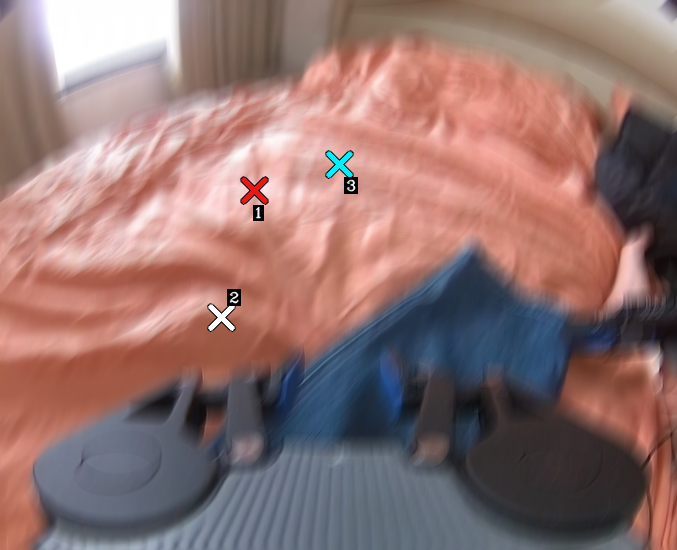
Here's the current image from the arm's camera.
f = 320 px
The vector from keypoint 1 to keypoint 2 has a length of 8.3 inches.
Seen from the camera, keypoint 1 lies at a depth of 15.3 inches.
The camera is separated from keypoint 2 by 9.5 inches.
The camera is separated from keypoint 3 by 17.8 inches.
